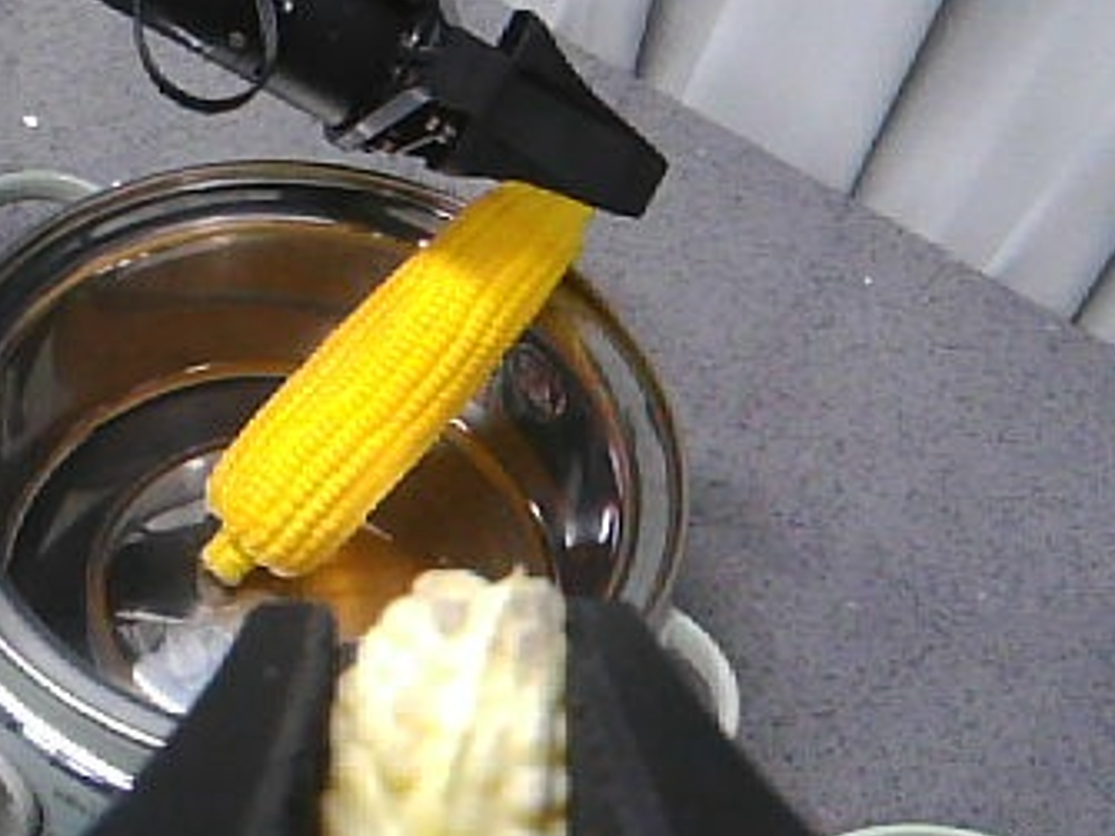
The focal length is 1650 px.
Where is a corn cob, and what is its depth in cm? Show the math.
Position in the image: (351, 424)
Endpoints: (333, 331), (443, 428)
Span in pixels = √((443 − 333)² + (428 − 331)²) = 147 px
Actual span ≈ 4.8 cm
Depth = focal length × actual span / span in pixels = 1650 × 4.8 / 147 = 53.9 cm
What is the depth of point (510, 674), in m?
0.103
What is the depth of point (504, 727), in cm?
9.7
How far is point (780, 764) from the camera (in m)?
0.605
